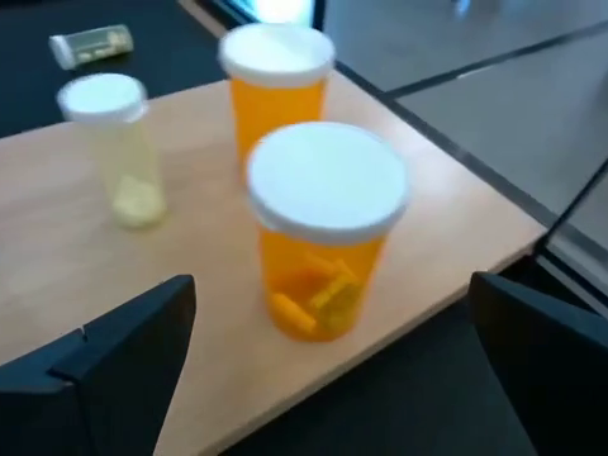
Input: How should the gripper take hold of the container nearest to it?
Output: Close the jaws gently around its sides and keep it upright.
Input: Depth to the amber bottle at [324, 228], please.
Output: 10.2 cm.
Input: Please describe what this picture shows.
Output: Several small containers with white lids, some orange and one pale and clear, stand on a light wooden surface in front of a dark two-jawed gripper, while another small container lies on its side on a dark surface behind them.
